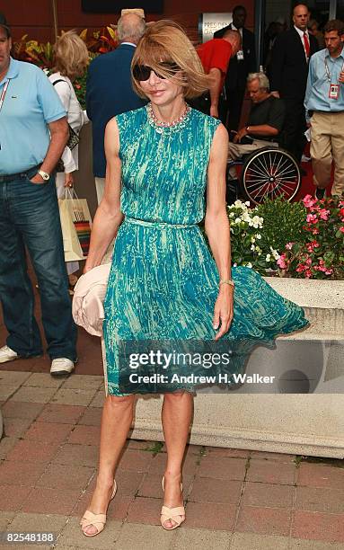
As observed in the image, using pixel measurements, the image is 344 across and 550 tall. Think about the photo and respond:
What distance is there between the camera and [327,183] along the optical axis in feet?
32.0

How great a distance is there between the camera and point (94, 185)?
25.8ft

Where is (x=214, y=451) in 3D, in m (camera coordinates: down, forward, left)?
(0.91, 4.30, -0.22)

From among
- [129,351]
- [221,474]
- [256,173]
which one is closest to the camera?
[129,351]

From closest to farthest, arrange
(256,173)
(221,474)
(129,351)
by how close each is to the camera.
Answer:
1. (129,351)
2. (221,474)
3. (256,173)

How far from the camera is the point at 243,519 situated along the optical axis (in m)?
3.66

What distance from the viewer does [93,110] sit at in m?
6.34

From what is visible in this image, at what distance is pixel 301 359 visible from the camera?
408 cm

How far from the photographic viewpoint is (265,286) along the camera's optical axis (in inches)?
146

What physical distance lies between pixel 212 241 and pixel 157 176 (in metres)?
0.36

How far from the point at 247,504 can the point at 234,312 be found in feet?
3.00

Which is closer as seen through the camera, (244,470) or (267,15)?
(244,470)

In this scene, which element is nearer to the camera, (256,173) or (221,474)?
(221,474)

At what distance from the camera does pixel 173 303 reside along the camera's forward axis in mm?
3498

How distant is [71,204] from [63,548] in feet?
11.1

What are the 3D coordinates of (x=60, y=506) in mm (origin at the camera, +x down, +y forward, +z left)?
(1042, 3771, 502)

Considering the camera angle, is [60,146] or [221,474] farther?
[60,146]

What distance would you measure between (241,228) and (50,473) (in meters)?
1.62

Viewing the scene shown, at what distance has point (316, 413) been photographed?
4090 mm

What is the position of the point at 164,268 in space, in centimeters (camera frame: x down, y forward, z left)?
(-3, 351, 3)

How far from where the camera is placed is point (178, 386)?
349 cm

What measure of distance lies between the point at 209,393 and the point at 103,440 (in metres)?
0.79

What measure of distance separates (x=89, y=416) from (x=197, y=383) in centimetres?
137
